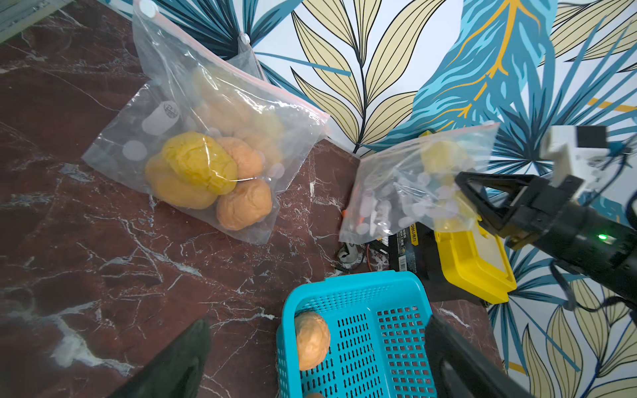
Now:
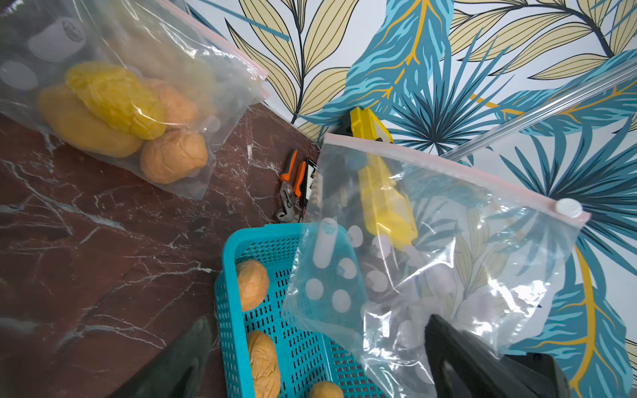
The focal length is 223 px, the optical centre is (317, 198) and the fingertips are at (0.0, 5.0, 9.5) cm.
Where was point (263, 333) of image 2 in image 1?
[323, 393]
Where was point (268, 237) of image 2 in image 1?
[330, 292]
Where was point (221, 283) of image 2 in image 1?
[281, 338]
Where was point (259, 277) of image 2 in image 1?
[319, 336]
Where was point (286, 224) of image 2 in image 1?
[349, 275]
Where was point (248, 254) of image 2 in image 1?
[309, 306]
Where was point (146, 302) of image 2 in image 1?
[215, 350]
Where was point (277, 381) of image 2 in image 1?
out of view
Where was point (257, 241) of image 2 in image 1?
[318, 296]
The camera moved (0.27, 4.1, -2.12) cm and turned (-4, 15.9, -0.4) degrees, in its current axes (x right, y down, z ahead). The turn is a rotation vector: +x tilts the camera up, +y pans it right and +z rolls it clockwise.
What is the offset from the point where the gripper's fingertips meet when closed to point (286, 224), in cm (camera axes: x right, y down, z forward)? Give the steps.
In image 1: (349, 275)
Lens distortion: small, but non-square pixels can throw off triangulation
Estimated depth ≈ 32.9 cm
Right of the camera = (x - centre x) · depth / focal length = (286 - 317) · 32.9 / 223 = -4.6 cm
Down from the camera = (y - centre y) · depth / focal length = (224 - 198) · 32.9 / 223 = 3.8 cm
From the fingertips = (right, down, depth) - fingertips = (-4.6, 3.8, 32.9) - (0.0, 5.0, 9.5) = (-4.6, -1.2, 23.4) cm
Between the fingers? no
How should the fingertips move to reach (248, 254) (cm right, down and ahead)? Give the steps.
In image 1: (309, 306)
Lens distortion: small, but non-square pixels can throw off triangulation
Estimated depth ≈ 31.8 cm
Right of the camera ≈ -9.8 cm
Down from the camera ≈ 7.6 cm
From the fingertips = (right, down, depth) - fingertips = (-9.8, 7.6, 31.8) - (0.0, 5.0, 9.5) = (-9.8, 2.6, 22.3) cm
Between the fingers? no
